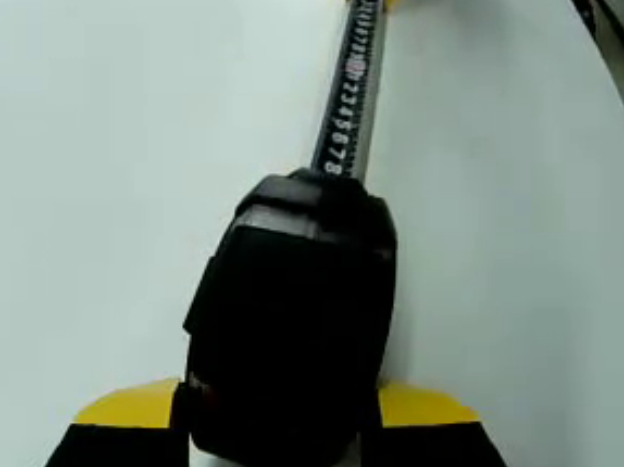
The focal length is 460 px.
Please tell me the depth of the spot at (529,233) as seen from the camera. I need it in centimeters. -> About 20.6 centimeters.
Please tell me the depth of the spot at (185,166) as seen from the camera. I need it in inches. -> About 8.7 inches.
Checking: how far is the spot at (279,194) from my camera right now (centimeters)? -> About 11.2 centimeters.
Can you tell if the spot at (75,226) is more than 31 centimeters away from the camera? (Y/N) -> N.
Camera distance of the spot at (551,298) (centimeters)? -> About 18.8 centimeters.
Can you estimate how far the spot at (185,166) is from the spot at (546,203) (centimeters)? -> About 18.4 centimeters.
